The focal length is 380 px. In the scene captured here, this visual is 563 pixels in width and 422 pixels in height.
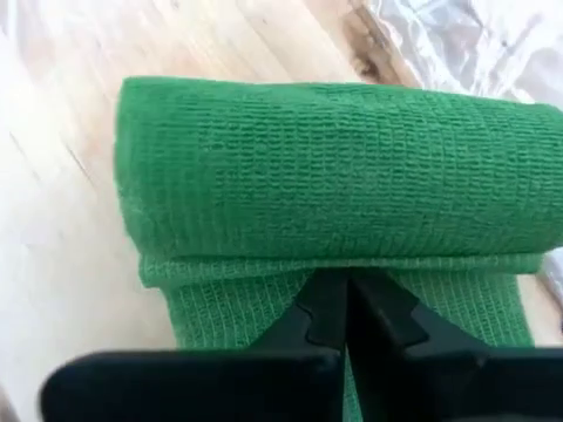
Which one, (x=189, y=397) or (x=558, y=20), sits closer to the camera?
(x=189, y=397)

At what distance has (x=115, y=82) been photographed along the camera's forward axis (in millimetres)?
120

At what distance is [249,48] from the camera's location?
125 millimetres

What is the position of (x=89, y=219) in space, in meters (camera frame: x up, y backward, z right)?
(-0.002, -0.110, -0.054)

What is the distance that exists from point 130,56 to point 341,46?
0.224 ft

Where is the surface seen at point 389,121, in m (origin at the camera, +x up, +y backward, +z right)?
(0.020, -0.081, 0.024)

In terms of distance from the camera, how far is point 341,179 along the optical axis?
0.081 m

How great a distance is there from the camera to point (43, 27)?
12.3cm

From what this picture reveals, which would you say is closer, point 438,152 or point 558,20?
point 438,152

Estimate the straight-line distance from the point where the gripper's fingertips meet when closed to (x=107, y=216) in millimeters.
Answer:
69

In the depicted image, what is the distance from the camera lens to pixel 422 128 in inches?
3.21

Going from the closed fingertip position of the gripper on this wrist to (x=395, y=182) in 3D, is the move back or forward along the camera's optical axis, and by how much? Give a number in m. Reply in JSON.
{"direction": "back", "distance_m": 0.027}

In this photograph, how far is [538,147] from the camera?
8.3 centimetres

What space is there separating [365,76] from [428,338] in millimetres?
93

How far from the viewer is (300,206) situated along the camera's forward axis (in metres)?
0.082

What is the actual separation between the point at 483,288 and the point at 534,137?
43 millimetres

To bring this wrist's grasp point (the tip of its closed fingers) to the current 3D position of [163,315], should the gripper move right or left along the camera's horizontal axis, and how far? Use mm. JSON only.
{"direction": "left", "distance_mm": 50}

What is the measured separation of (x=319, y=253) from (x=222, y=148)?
0.034 meters

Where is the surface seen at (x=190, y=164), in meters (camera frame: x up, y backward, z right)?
(0.010, -0.079, -0.018)

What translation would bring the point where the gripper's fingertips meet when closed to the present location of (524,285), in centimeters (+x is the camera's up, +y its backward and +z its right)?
(-0.5, -0.3, 5.7)

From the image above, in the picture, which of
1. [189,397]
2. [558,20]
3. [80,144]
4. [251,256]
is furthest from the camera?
[558,20]

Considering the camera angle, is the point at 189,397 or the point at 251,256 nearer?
the point at 189,397

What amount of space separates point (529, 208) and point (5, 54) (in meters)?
0.153

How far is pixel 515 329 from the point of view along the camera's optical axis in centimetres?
10.4

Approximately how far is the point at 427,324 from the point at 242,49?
102 mm

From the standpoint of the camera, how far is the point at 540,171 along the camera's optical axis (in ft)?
0.268

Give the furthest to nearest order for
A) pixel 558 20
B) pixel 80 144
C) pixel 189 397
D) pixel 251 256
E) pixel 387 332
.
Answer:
pixel 558 20
pixel 80 144
pixel 251 256
pixel 387 332
pixel 189 397
